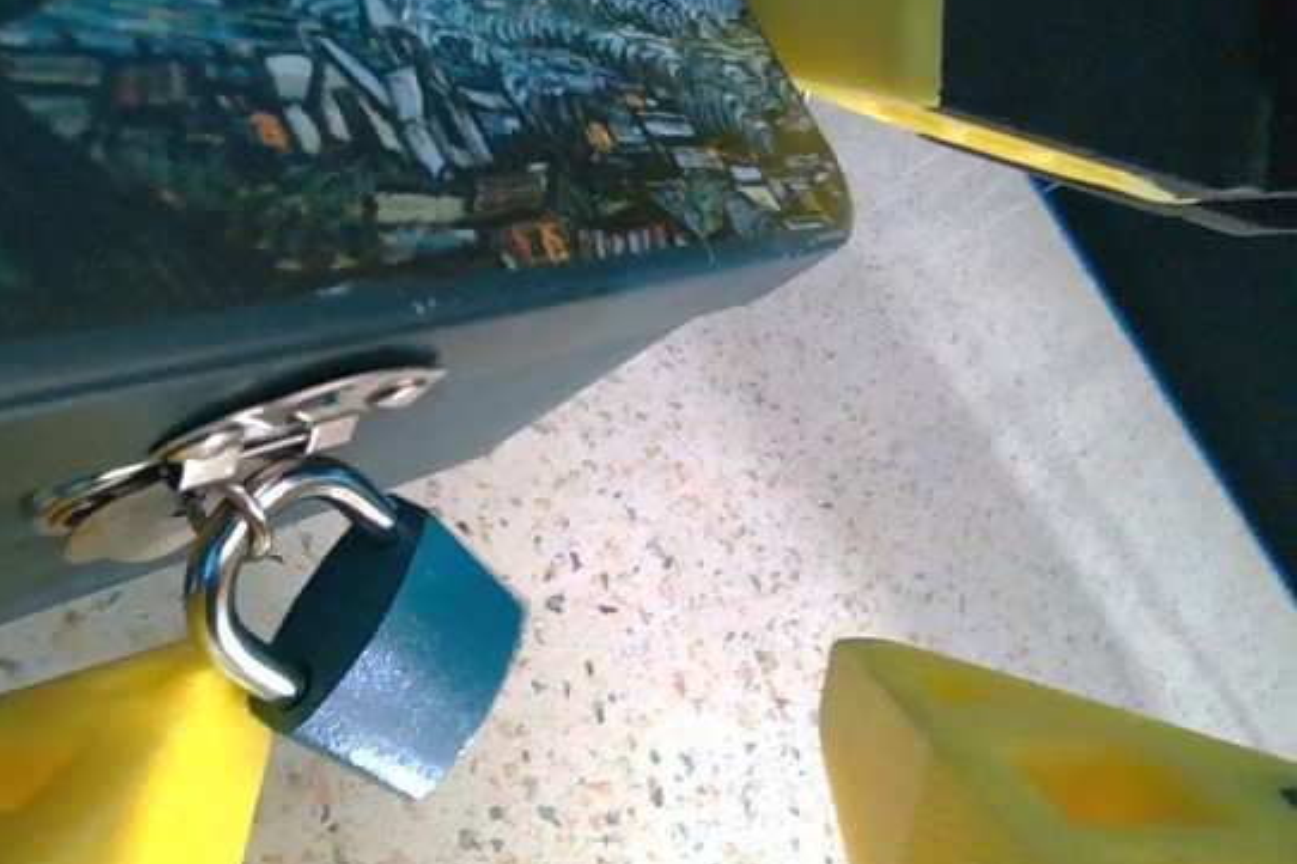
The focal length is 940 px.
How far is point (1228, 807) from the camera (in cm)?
6.1
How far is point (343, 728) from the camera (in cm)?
7.7
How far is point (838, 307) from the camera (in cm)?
28.4
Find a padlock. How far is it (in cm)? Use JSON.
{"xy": [384, 666], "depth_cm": 7.8}
